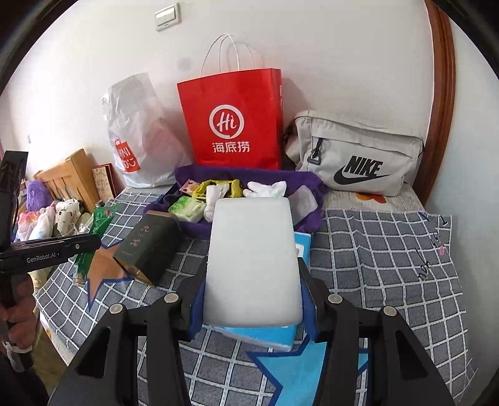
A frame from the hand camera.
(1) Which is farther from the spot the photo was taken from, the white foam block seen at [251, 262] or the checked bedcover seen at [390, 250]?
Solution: the checked bedcover
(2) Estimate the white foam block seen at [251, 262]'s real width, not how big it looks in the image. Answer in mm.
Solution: roughly 50 mm
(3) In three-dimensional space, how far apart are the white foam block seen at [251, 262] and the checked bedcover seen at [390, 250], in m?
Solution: roughly 0.318 m
